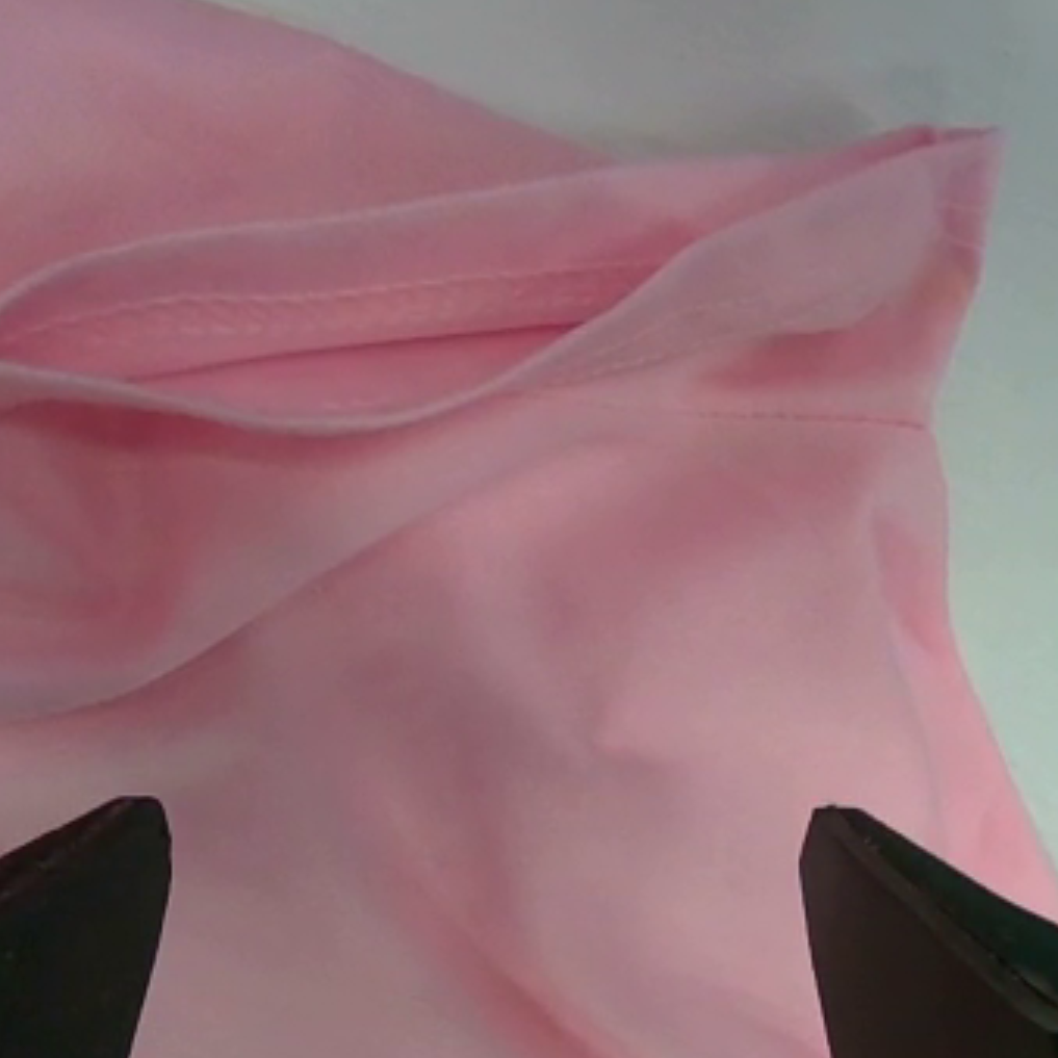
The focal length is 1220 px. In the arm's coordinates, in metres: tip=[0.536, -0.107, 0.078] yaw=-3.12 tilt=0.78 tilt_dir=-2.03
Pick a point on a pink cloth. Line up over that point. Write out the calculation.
Pink cloth: at (354, 469)
Where the gripper would land: (360, 737)
Gap right in the image ≈ -0.003 m
Gap up in the image ≈ 0.042 m
Image right, in the arm's axes = (cos(yaw), sin(yaw)) = (cos(-3.12), sin(-3.12)) = (-1.000, -0.022)
Image up, in the arm's axes = (-sin(yaw), cos(yaw)) = (0.022, -1.000)
Move = gap right × image right + gap up × image up = -0.003 × (-1.000, -0.022) + 0.042 × (0.022, -1.000) = (0.004, -0.042) m
Goal = tip + move = (0.536, -0.107) + (0.004, -0.042) = (0.540, -0.149) m
Length of the move = √(0.004² + (-0.042)²) = 0.042 m
Lined up before moving (within 0.02 m)? 0.042 ≥ 0.02, so no
